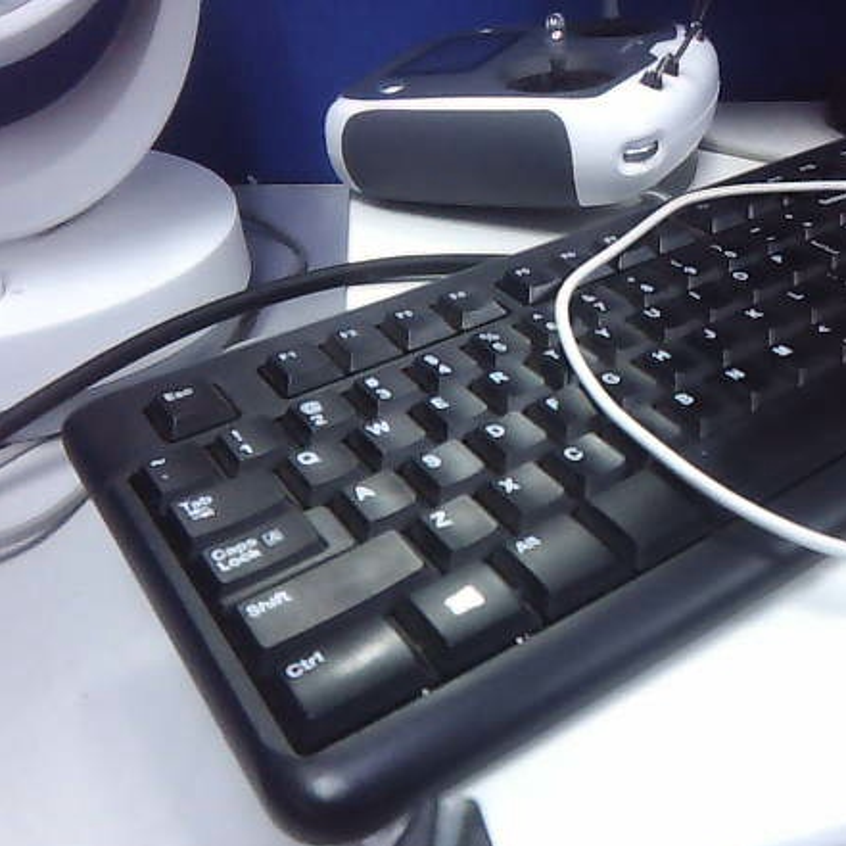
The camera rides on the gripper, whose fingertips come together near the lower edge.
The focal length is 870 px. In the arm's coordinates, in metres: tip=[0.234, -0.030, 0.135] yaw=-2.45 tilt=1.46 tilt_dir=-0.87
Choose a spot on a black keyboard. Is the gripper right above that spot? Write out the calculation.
Black keyboard: at (480, 499)
Where the gripper would land: below the picture
Error right in the picture ≈ -0.005 m
Error up in the picture ≈ 0.100 m
Picture right, in the arm's axes = (cos(yaw), sin(yaw)) = (cos(-2.45), sin(-2.45)) = (-0.770, -0.638)
Picture up, in the arm's axes = (-sin(yaw), cos(yaw)) = (0.638, -0.770)
Move = error right · picture right + error up · picture up = -0.005 · (-0.770, -0.638) + 0.100 · (0.638, -0.770) = (0.068, -0.074) m
Goal = tip + move = (0.234, -0.030) + (0.068, -0.074) = (0.302, -0.104) m
Length of the move = √(0.068² + (-0.074)²) = 0.100 m
Lined up (within 0.02 m)? 0.100 ≥ 0.02, so no
